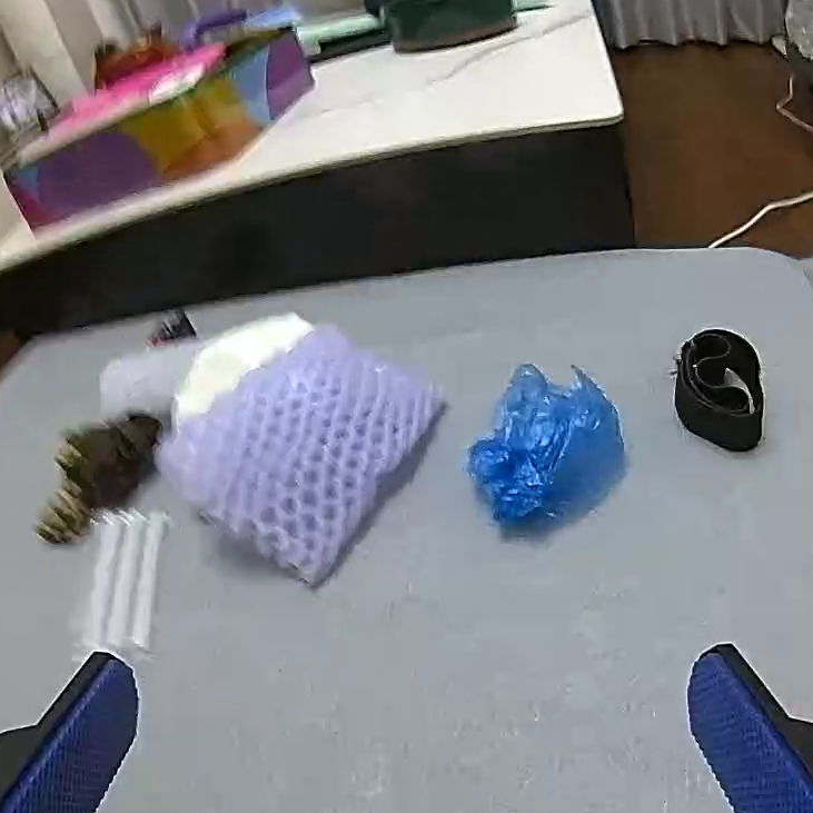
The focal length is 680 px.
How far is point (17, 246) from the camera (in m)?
0.555
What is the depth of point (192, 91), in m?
0.449
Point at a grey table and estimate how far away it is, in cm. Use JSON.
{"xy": [467, 744], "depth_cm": 24.5}
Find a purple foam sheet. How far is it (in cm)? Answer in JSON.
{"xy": [300, 455], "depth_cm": 32.1}
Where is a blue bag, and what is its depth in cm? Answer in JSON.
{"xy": [547, 446], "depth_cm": 29.6}
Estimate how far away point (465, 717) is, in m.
0.254
